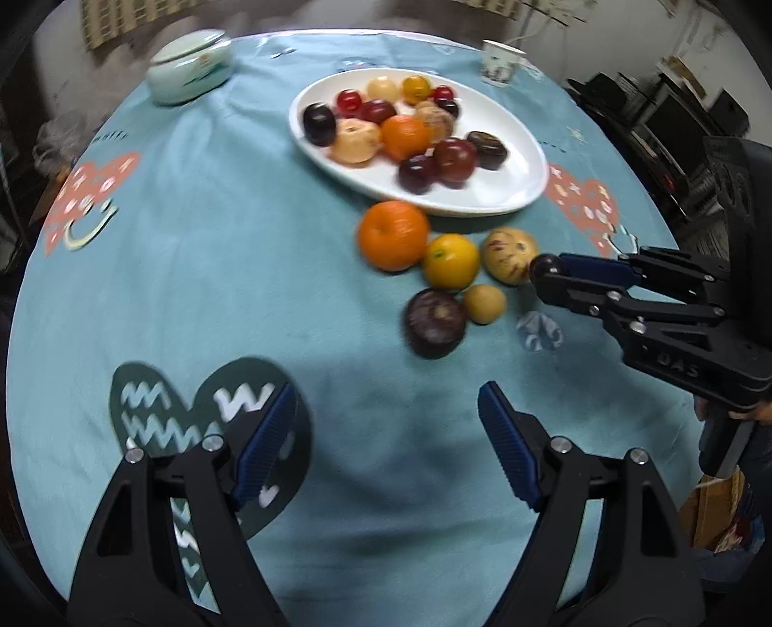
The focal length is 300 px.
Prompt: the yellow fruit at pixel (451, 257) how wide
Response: approximately 0.04 m

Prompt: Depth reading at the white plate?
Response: approximately 0.24 m

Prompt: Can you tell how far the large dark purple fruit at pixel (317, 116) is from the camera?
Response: approximately 0.17 m

